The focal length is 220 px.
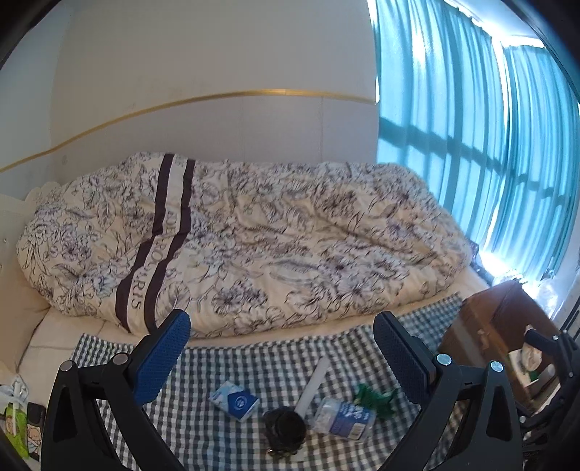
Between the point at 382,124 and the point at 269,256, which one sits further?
the point at 382,124

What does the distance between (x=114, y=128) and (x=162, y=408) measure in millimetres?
1296

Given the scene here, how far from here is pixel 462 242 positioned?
50.2 centimetres

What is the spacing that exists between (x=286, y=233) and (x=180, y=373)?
0.477m

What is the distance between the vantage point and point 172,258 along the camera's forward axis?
0.561m

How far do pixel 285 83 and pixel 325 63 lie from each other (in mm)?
245

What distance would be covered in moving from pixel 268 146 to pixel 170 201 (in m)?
0.589

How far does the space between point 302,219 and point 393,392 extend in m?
0.550

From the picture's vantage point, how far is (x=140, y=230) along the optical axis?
0.602m

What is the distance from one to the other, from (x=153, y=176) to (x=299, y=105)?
765 millimetres

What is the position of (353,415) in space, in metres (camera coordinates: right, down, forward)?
(0.105, 0.241, 0.245)

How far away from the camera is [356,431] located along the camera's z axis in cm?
22.3

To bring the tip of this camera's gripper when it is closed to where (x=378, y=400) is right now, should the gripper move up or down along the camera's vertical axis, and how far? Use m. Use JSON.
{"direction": "down", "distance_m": 0.212}

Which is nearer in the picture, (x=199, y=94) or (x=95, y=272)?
(x=95, y=272)

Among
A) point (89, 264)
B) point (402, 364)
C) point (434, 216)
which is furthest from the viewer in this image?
point (434, 216)

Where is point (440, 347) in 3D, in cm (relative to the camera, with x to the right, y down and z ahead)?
(33.4, 20.6, 34.5)

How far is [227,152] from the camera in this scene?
101.5 centimetres

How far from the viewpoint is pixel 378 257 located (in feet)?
1.739

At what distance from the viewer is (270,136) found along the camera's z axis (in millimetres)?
1006

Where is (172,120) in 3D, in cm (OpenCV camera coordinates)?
(-54.3, -64.5, 88.7)

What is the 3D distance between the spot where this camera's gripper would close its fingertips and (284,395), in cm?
30.1

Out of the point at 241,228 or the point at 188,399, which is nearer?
the point at 188,399

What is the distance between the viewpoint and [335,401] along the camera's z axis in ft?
0.904

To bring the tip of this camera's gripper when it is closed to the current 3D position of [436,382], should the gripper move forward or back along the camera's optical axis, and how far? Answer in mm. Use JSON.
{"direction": "back", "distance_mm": 76}

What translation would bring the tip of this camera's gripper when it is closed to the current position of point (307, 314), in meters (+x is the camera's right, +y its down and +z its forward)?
(0.055, 0.101, 0.319)

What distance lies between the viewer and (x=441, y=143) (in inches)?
44.20

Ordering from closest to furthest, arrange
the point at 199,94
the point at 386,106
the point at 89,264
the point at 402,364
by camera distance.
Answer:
the point at 402,364
the point at 89,264
the point at 199,94
the point at 386,106
